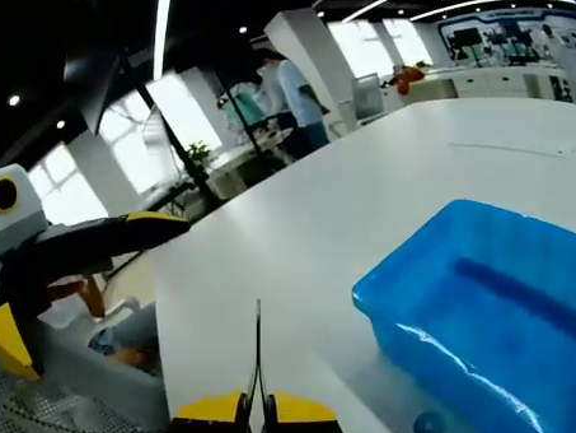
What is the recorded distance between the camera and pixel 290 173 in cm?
69.4

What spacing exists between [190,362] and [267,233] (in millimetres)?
230

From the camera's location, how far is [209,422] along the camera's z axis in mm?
62

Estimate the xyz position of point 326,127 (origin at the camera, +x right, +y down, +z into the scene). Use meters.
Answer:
(0.364, -0.824, 2.396)

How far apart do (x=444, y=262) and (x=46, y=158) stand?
4763mm

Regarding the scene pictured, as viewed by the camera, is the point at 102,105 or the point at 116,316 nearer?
the point at 102,105

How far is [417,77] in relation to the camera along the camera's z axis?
244.2 cm

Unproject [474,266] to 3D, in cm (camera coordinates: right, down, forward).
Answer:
(14.5, 3.1, 16.9)

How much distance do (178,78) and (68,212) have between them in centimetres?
274.7

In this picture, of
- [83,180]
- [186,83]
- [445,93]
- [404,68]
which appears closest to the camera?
[445,93]

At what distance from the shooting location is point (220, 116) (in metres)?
4.089

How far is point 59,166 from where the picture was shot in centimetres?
301.0

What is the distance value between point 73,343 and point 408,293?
27.4cm

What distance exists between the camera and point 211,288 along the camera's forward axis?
329mm

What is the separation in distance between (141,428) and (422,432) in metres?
0.202

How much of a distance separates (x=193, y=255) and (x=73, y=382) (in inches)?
13.63

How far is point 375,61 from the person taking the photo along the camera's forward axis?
4.652 metres

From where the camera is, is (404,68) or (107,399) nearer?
(107,399)

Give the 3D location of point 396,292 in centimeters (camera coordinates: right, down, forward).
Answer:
(6.8, 4.4, 15.2)

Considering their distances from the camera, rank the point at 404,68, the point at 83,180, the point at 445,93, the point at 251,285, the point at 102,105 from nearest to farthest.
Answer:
the point at 251,285
the point at 102,105
the point at 445,93
the point at 404,68
the point at 83,180

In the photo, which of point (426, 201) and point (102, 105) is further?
point (102, 105)

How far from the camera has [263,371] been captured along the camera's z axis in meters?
0.177

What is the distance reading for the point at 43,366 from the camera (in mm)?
119
